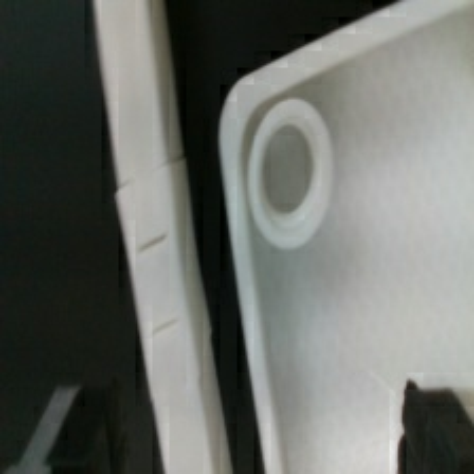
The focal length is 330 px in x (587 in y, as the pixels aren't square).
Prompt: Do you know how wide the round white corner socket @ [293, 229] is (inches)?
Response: 1.3

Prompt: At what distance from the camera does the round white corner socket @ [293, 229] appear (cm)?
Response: 13.6

